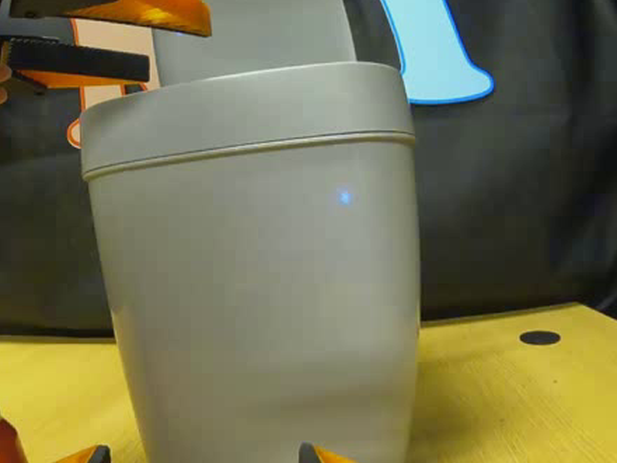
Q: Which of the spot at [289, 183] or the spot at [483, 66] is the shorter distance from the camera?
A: The spot at [289, 183], I think.
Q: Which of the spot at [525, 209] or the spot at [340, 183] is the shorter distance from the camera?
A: The spot at [340, 183], I think.
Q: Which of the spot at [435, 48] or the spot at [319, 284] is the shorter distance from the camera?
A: The spot at [319, 284], I think.
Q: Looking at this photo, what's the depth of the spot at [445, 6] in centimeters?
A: The spot at [445, 6] sits about 62.3cm away.
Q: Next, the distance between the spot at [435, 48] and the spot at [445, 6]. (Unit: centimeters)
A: 9.9cm
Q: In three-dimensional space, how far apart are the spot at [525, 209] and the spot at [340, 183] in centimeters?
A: Around 50.9cm.
